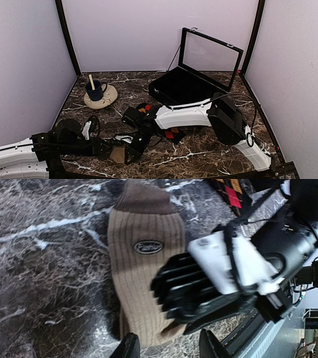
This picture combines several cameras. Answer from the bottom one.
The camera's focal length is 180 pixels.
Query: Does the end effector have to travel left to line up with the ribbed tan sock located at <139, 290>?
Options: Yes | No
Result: Yes
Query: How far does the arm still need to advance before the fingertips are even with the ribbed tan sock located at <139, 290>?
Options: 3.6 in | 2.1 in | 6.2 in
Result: 2.1 in
